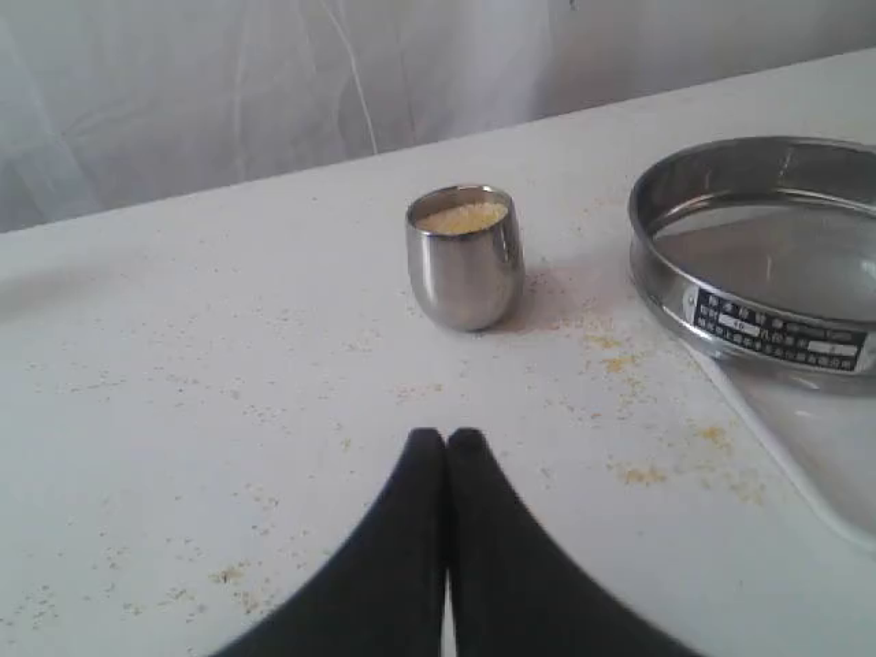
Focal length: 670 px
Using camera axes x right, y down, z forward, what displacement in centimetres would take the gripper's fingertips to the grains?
(1.5, -8.3, 29.8)
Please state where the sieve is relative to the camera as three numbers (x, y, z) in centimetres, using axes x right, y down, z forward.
(12.2, -1.7, 36.4)
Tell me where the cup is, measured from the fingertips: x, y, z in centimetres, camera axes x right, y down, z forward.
(1.6, -5.0, 26.6)
